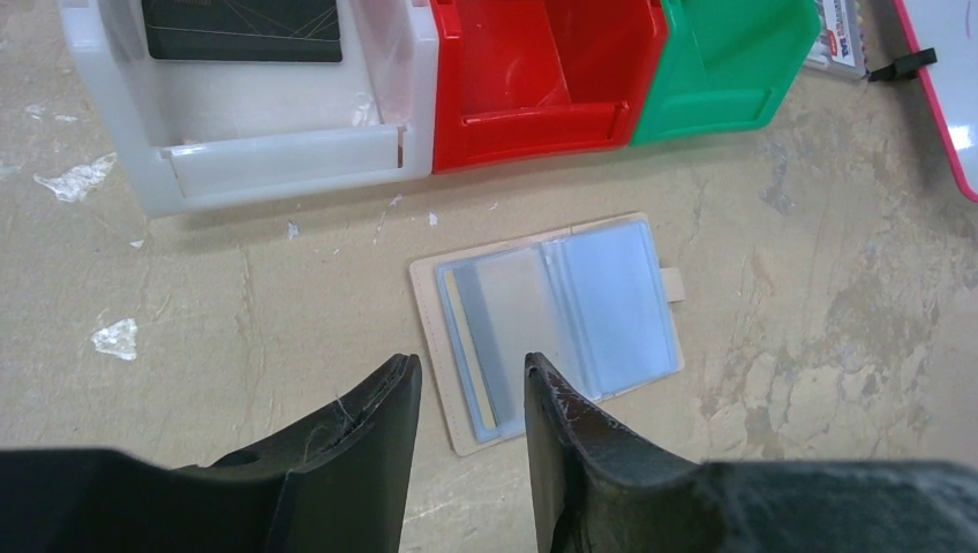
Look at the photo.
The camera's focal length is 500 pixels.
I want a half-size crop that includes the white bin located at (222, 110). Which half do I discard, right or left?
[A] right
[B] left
[A]
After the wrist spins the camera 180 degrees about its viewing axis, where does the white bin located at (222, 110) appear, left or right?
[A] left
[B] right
[B]
